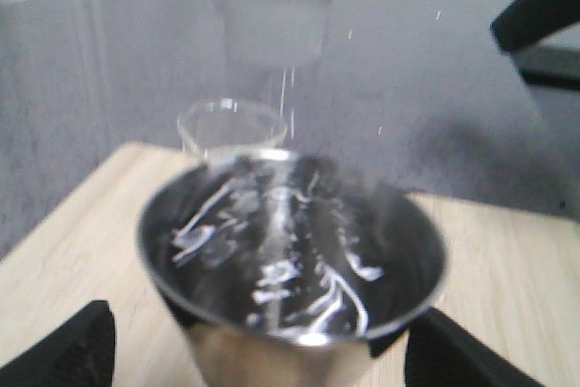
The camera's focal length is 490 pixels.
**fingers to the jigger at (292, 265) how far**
Roughly 20mm

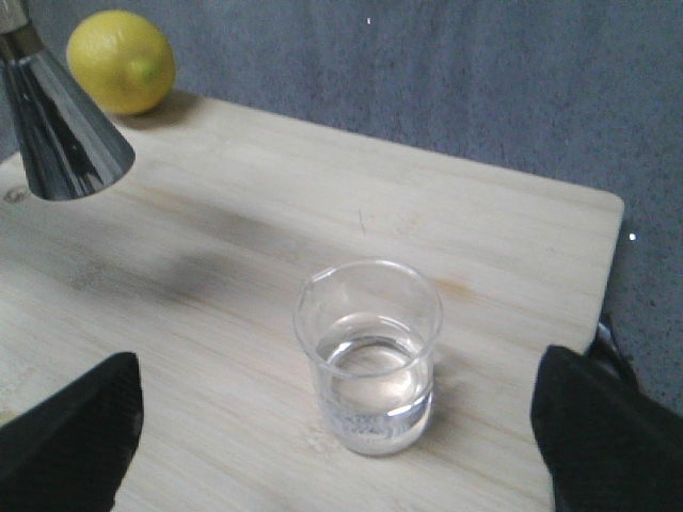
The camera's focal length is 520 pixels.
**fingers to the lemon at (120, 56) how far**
Roughly 302mm

